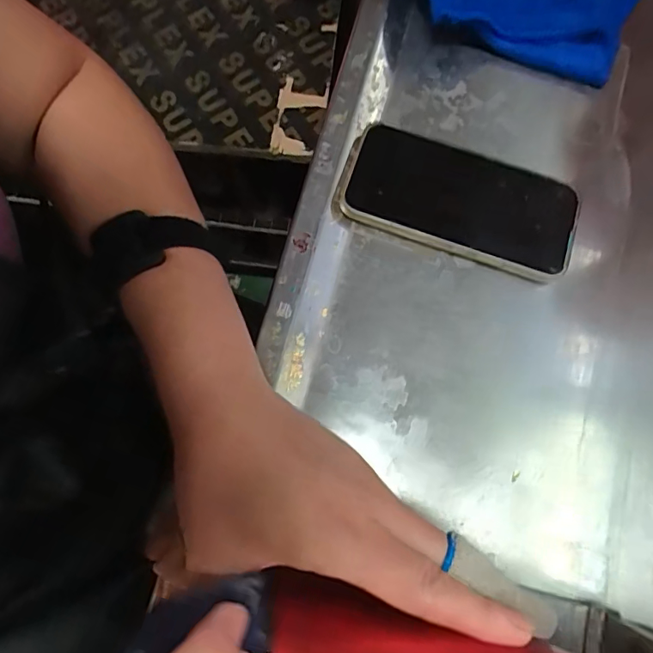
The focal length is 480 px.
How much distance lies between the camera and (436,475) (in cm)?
29.5

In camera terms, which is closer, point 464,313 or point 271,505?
point 271,505

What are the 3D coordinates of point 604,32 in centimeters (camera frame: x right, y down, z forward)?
(21.0, -22.2, 36.6)

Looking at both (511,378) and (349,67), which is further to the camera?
(349,67)

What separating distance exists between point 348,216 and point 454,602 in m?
0.235

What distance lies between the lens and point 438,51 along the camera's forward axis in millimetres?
370

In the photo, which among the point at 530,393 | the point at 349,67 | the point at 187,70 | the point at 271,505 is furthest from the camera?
the point at 187,70

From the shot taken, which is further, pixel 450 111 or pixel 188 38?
pixel 188 38

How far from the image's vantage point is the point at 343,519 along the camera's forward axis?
0.184 metres

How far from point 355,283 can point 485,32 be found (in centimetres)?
21.1

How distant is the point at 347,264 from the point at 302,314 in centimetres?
4.7

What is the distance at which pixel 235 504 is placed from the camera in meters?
0.190

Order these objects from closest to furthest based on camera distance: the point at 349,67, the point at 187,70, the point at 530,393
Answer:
the point at 530,393 → the point at 349,67 → the point at 187,70

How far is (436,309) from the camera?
1.048 feet

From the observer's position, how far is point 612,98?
367mm

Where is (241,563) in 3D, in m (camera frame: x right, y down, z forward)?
(-0.033, 0.092, 0.188)

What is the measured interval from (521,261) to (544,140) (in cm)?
12.2

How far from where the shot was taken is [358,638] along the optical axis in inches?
7.29

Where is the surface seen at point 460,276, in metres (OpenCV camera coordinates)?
(0.090, -0.034, 0.328)

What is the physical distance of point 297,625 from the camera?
187 mm

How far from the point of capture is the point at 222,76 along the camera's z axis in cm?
53.9

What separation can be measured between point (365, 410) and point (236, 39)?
1.532ft

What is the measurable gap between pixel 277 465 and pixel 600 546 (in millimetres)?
221
